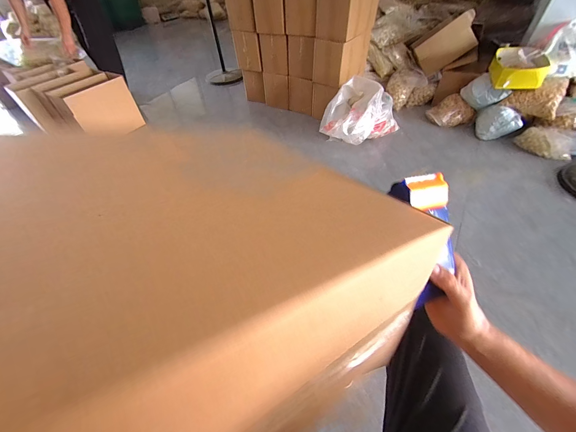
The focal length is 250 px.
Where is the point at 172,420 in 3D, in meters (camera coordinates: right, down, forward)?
(-0.303, 0.536, 0.666)

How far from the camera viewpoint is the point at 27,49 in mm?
1744

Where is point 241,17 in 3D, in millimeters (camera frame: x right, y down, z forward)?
(-297, -1255, 1605)

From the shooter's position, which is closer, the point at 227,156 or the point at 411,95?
the point at 227,156

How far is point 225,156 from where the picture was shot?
1496mm

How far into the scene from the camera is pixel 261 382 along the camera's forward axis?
81.3 centimetres

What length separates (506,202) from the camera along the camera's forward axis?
1.30 meters

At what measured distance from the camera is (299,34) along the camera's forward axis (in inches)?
61.01

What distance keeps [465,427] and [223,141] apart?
5.163 feet

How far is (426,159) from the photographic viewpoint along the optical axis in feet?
5.24

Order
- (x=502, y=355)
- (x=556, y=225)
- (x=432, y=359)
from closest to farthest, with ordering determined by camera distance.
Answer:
(x=502, y=355) < (x=432, y=359) < (x=556, y=225)

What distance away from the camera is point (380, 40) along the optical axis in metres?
1.83

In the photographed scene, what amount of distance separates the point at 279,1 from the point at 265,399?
6.353 ft

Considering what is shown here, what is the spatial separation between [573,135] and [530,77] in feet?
1.30

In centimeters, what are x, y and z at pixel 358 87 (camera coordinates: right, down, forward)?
(41.4, -75.7, 150.0)

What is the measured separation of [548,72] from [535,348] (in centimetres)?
151.5

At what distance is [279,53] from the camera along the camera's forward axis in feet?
5.52

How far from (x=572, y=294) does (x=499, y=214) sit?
39.6cm

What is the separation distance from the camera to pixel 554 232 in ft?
3.69

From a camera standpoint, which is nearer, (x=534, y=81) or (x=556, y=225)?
(x=556, y=225)

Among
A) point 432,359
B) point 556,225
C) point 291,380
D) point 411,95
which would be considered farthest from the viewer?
point 411,95

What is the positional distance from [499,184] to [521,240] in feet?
1.34

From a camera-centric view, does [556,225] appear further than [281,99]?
No
